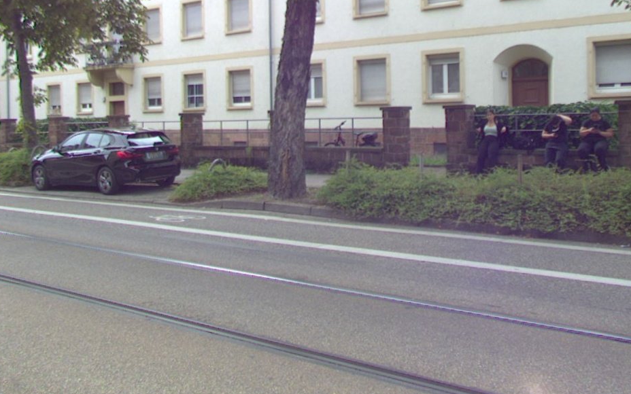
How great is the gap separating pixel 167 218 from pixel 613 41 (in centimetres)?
1375

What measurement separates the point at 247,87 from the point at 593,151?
650 inches

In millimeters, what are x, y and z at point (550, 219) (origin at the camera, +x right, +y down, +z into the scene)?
(3012, 269, 8763)

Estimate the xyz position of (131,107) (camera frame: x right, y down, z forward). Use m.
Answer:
(-8.52, -4.05, 31.29)

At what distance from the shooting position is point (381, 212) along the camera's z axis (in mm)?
10290

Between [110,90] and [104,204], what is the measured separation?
20.6m

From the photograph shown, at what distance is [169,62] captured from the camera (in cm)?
2935

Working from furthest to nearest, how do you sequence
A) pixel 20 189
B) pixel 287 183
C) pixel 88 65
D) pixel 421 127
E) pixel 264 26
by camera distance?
pixel 88 65, pixel 264 26, pixel 421 127, pixel 20 189, pixel 287 183

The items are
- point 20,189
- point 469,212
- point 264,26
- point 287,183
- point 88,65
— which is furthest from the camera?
point 88,65

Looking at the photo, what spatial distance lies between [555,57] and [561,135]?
678 centimetres

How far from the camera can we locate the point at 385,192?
10356 mm

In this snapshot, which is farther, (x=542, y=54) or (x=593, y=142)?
(x=542, y=54)

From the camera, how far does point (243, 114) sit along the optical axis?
88.5 feet

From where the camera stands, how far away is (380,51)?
2279cm

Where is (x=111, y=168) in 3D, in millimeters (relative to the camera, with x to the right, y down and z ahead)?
(-4441, -621, 14852)

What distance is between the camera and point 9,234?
918 centimetres

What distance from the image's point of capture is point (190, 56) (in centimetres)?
2855

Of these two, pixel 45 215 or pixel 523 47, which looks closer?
pixel 45 215

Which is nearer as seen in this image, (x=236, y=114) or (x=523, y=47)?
(x=523, y=47)

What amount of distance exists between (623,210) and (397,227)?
2.89 meters

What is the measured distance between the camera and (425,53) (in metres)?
21.7

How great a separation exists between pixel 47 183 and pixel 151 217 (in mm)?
6867

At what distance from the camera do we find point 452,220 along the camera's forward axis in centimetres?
957
